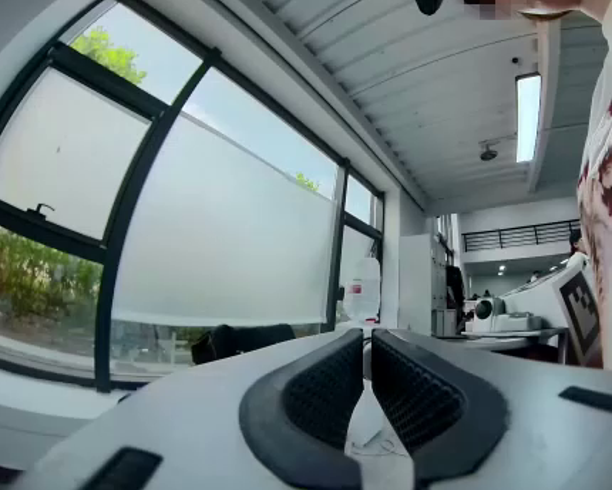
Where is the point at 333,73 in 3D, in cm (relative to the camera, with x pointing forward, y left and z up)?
(163.5, -17.4, 158.9)

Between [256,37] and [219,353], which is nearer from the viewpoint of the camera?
[219,353]

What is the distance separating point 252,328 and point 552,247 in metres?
6.257

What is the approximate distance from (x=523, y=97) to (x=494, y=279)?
5.534 meters

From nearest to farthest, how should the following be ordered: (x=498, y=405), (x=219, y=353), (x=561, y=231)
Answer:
(x=498, y=405) → (x=219, y=353) → (x=561, y=231)

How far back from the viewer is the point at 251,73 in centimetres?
148.2

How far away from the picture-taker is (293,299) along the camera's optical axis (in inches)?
72.96

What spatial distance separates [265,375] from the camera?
0.073m

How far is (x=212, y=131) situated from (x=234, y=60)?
0.633 metres

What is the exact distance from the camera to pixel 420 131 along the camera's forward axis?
2.054 metres

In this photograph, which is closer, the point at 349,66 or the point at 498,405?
the point at 498,405

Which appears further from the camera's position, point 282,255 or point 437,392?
point 282,255

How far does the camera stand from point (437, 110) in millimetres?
1693

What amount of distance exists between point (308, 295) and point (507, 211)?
5.488 metres

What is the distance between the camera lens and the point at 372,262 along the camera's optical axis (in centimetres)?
151.0

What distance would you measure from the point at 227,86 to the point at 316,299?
78.83 inches

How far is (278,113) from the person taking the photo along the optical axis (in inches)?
70.30

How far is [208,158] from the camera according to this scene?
142.1cm

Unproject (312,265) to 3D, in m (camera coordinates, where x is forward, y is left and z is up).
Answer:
(2.036, -0.056, -0.194)

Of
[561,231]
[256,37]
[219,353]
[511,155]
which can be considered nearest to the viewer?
[219,353]

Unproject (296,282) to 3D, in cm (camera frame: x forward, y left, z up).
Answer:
(189.4, 8.4, -32.6)

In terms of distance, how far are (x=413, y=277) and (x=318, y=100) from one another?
2.178 metres

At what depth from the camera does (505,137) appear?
1649 millimetres
